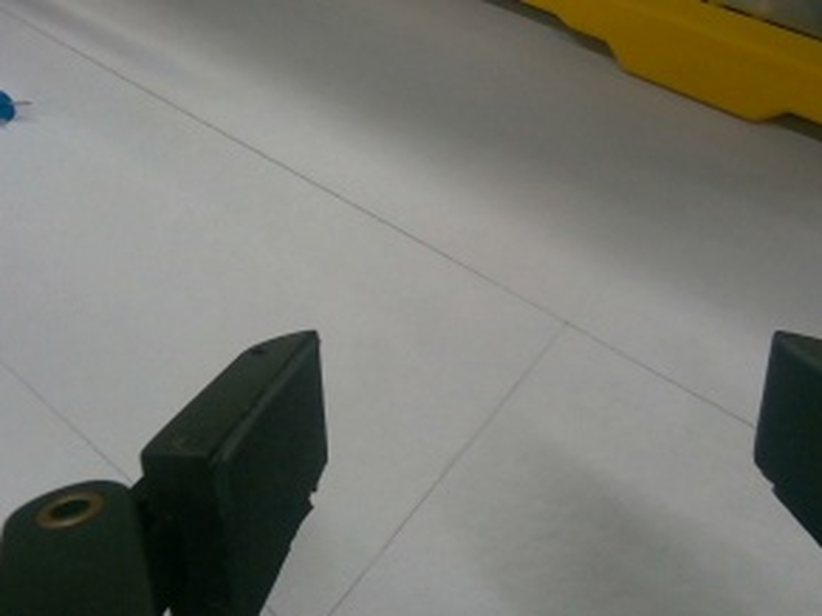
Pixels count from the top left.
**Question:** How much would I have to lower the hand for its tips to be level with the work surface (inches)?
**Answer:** 1.2

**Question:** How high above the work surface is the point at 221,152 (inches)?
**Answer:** 0.0

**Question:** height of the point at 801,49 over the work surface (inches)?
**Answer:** 1.0

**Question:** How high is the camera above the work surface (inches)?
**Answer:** 5.0

